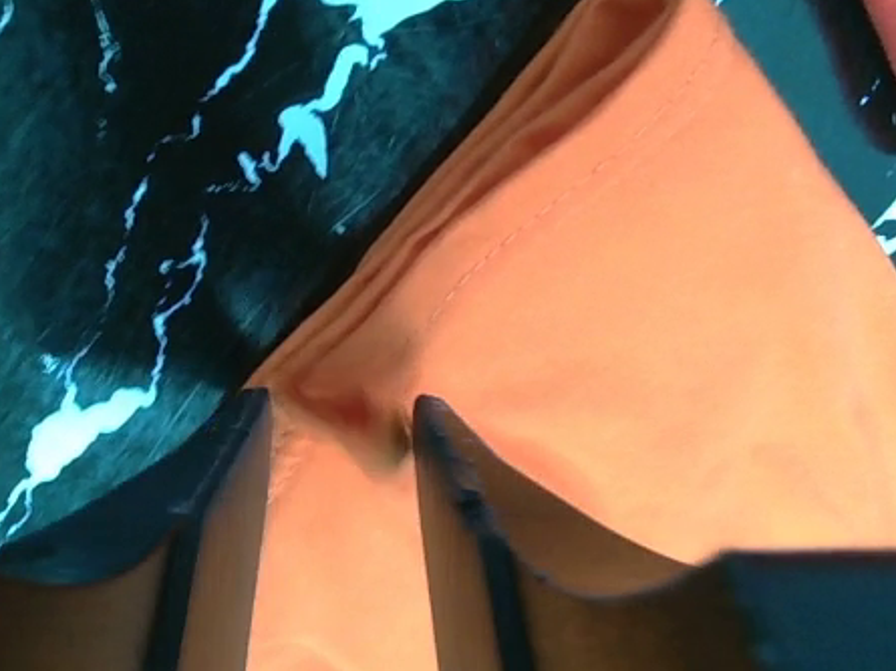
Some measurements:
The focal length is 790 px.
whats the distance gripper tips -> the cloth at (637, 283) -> That's about 6.8 centimetres.
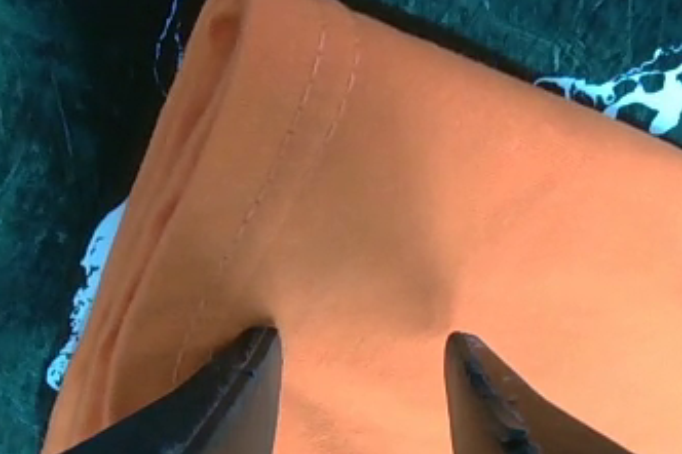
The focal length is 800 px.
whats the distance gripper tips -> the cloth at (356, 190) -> That's about 3.1 centimetres.
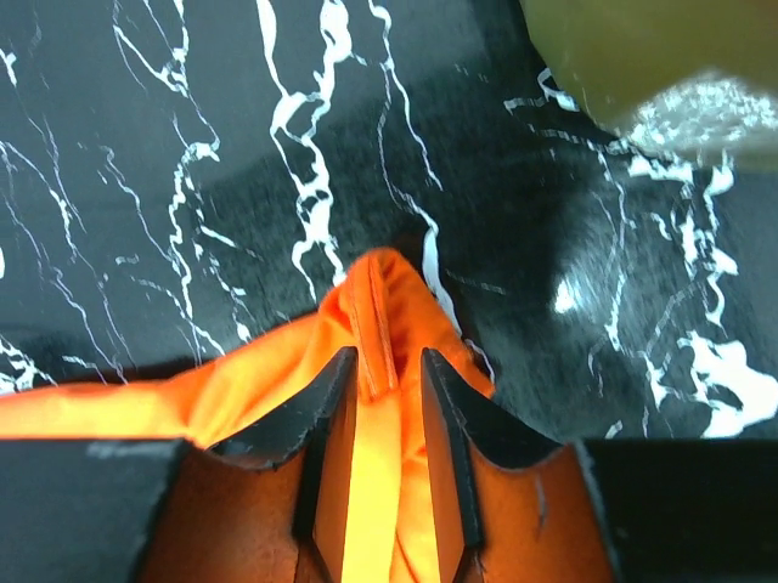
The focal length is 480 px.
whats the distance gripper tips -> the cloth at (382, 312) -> That's about 2.9 centimetres.
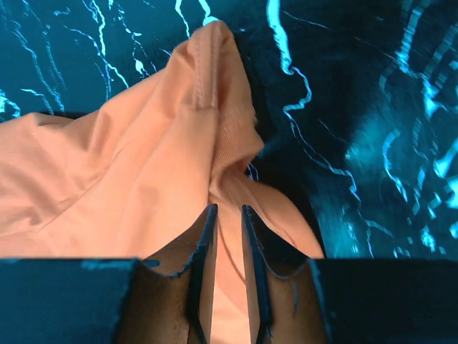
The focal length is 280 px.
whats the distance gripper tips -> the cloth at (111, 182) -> That's about 10.5 centimetres.
